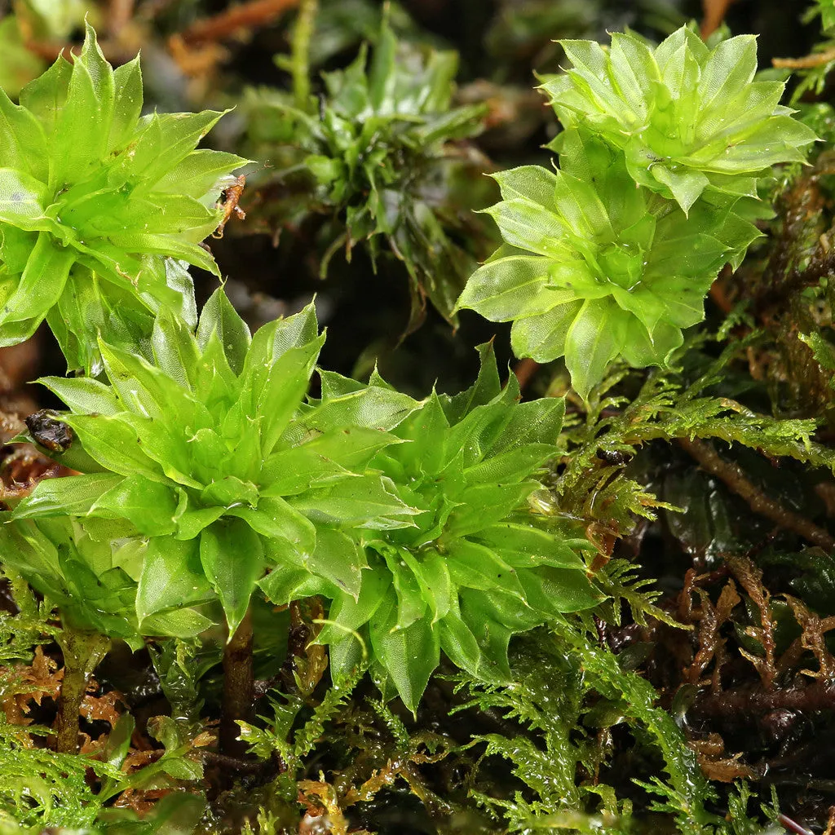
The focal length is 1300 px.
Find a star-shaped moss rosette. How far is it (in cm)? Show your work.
Location: (218, 460)
Edge pixels: (18, 507), (395, 440)
Span in pixels = sqrt((395 - 18)**2 + (507 - 440)**2) = 383 px
Actual span ~ 1.6 cm
Distance from the camera = focal length * actual span / span in pixels = 1300 * 1.6 / 383 = 5.4 cm
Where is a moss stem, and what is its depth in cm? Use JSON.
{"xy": [236, 686], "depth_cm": 6.0}
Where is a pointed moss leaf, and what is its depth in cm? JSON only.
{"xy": [321, 459], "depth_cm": 5.3}
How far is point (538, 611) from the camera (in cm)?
5.7
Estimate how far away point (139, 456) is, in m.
0.054
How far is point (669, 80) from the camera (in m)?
0.060
